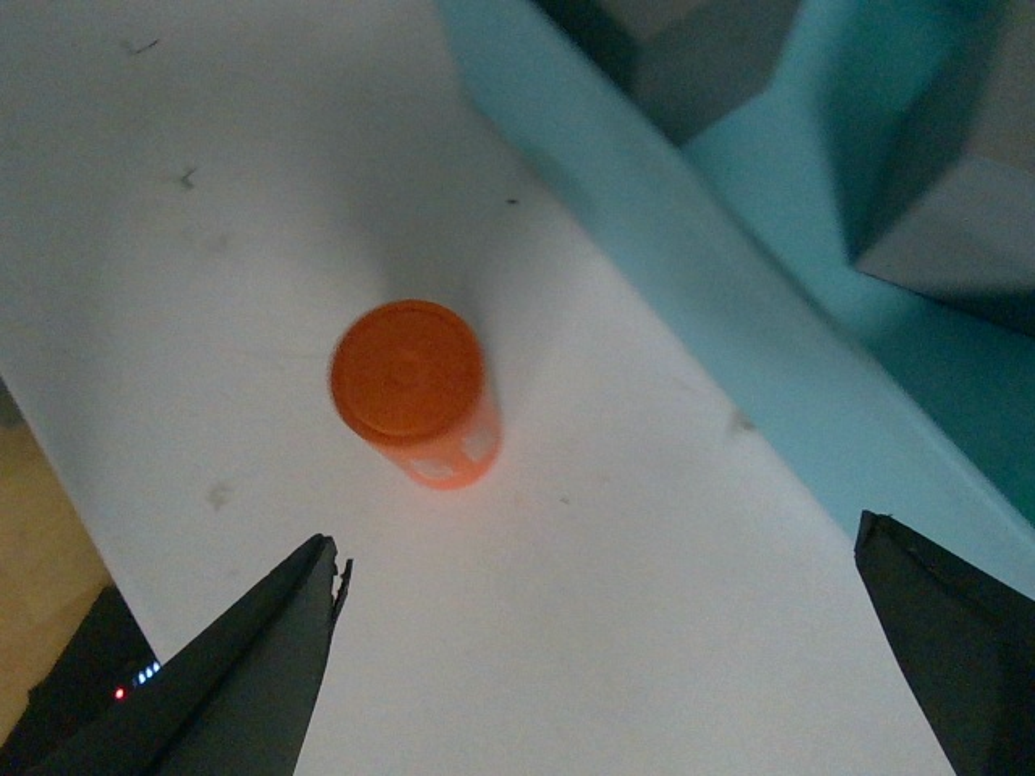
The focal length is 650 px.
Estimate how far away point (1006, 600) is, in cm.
7.8
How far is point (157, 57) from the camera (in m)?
0.31
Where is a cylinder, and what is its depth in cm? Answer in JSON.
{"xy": [413, 390], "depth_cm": 18.4}
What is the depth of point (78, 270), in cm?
28.2
